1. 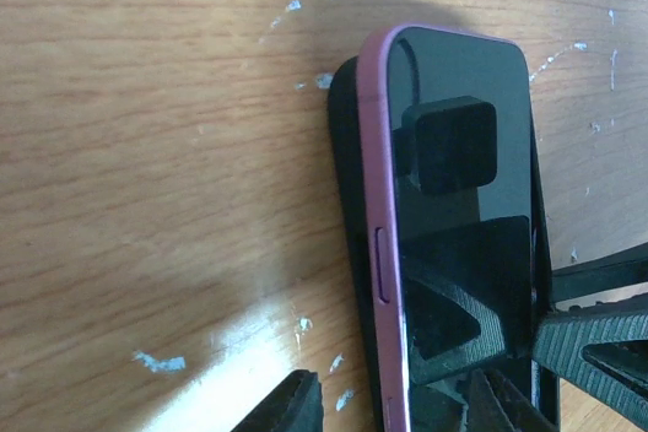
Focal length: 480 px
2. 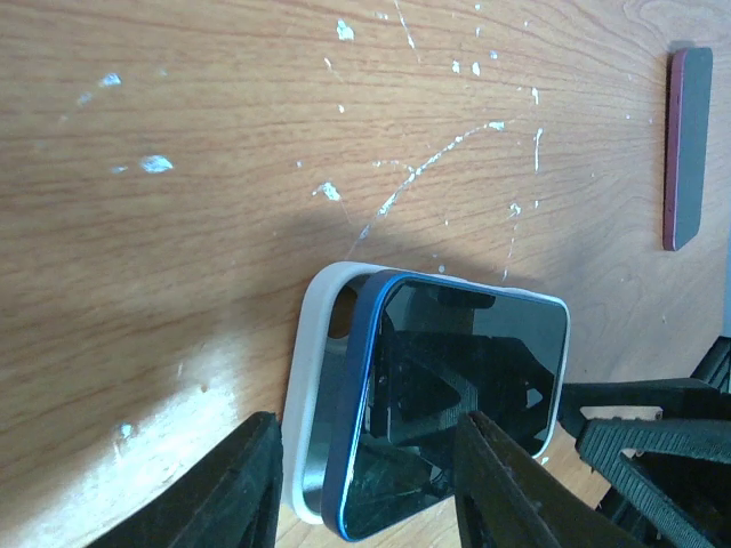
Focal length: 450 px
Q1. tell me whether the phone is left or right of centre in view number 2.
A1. Right.

